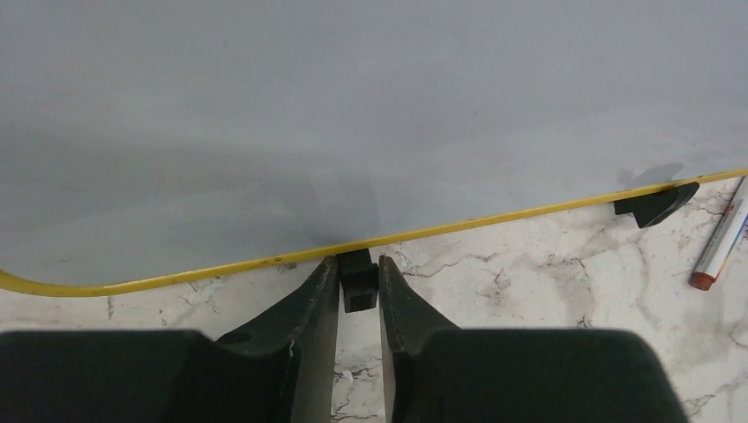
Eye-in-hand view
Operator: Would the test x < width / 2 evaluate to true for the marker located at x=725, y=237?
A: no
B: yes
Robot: A
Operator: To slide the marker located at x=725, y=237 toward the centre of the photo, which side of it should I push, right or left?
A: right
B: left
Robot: A
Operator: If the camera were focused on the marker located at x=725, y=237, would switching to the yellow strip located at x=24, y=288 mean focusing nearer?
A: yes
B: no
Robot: A
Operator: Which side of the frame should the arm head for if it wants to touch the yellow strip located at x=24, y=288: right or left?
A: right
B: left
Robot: B
